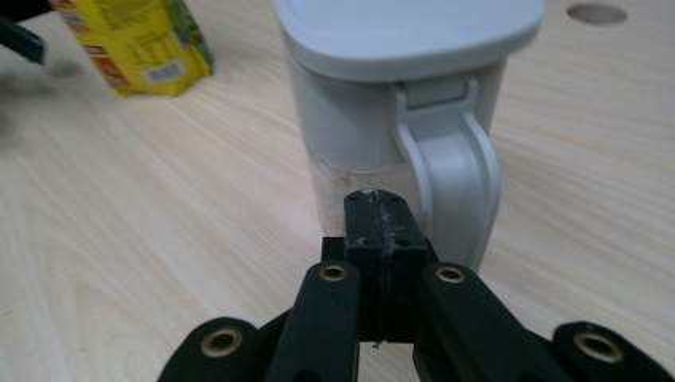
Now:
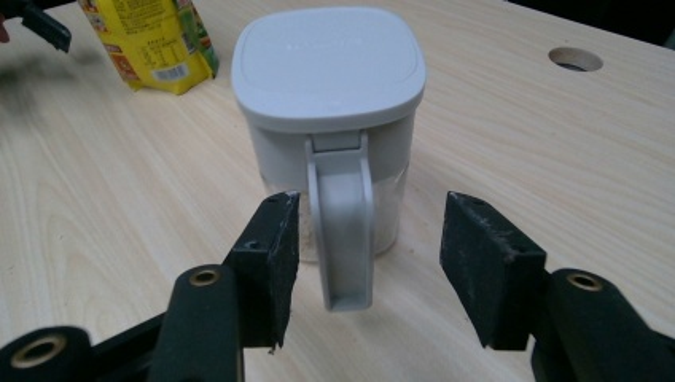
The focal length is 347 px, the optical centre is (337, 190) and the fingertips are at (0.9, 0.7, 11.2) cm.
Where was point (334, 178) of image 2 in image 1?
[433, 143]
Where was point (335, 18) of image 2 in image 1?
out of view
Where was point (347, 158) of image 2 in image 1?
[446, 115]
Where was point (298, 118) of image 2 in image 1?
[396, 57]
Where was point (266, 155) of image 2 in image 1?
[324, 127]
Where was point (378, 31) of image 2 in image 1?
out of view
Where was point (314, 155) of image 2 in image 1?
[409, 112]
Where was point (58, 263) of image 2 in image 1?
[64, 300]
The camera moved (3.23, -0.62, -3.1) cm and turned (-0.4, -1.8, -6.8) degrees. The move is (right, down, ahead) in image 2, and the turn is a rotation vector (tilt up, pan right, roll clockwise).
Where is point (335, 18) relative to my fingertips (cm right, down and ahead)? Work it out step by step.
Same point in image 1: out of view, so can't triangulate
Depth ~ 16.6 cm
Right of the camera = (x - centre x) * depth / focal length = (335 - 337) * 16.6 / 347 = -0.1 cm
Down from the camera = (y - centre y) * depth / focal length = (18 - 190) * 16.6 / 347 = -8.2 cm
From the fingertips = (right, down, depth) - fingertips = (-0.1, -8.2, 16.6) - (0.9, 0.7, 11.2) = (-1.0, -8.9, 5.4) cm
Would the fingertips close on that exact spot? no
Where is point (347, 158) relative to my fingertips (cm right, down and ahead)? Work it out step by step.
Same point in image 1: (446, 115)
Lens distortion: small
With the camera's turn undone = (446, 115) rotated by (0.4, 1.8, 6.8) degrees = (467, 126)
Parallax in x = 467 - 347 = 120 px
Pixels from centre = 467 - 337 = 130 px
Depth = (focal length * move right - pixels from centre * move ahead) / parallax = (347 * 3.23 - 130 * (-3.1)) / 120 = (1120.81 - (-403)) / 120 = 1523.81 / 120 = 12.7 cm
Right of the camera = (x - centre x) * depth / focal length = (347 - 337) * 12.7 / 347 = 0.4 cm
Down from the camera = (y - centre y) * depth / focal length = (158 - 190) * 12.7 / 347 = -1.2 cm
From the fingertips = (right, down, depth) - fingertips = (0.4, -1.2, 12.7) - (0.9, 0.7, 11.2) = (-0.5, -1.9, 1.5) cm
Would the fingertips close on that exact spot? no
